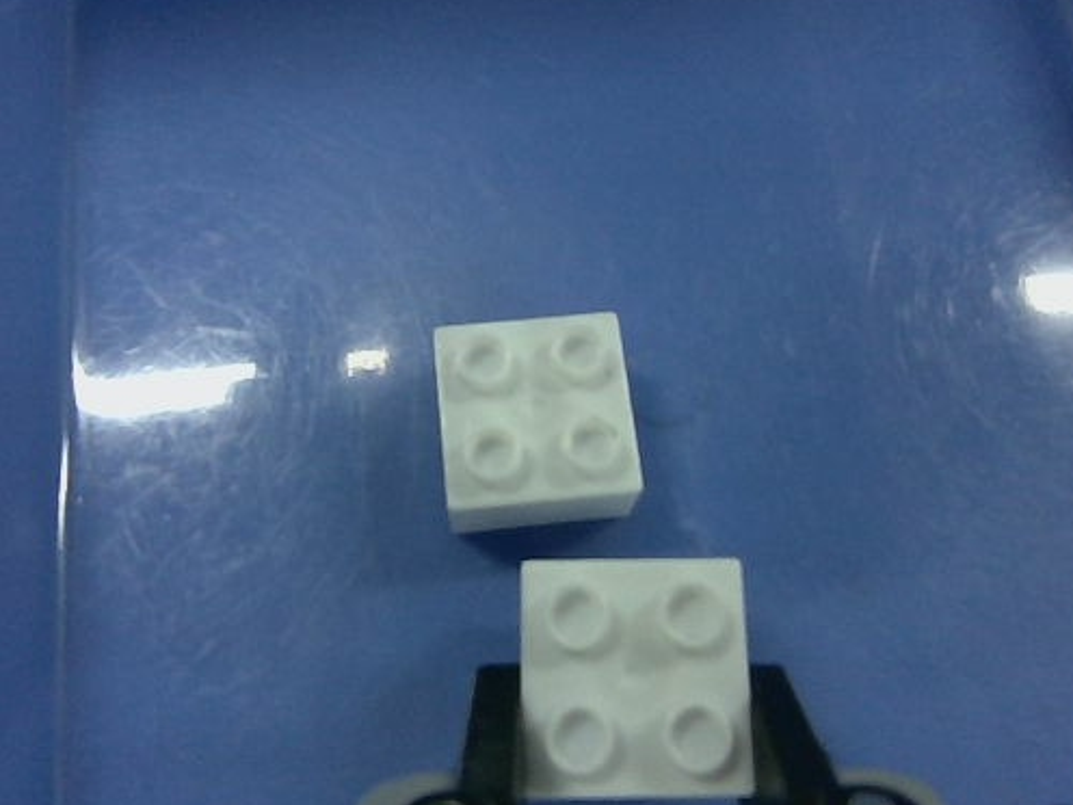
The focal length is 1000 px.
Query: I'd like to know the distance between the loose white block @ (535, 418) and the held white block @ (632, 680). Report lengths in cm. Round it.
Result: 5
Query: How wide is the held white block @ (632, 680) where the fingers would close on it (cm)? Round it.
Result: 3
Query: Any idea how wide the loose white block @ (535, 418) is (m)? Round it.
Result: 0.03
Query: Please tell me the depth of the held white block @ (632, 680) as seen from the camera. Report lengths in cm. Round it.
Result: 14
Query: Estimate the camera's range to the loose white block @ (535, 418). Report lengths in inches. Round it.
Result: 6
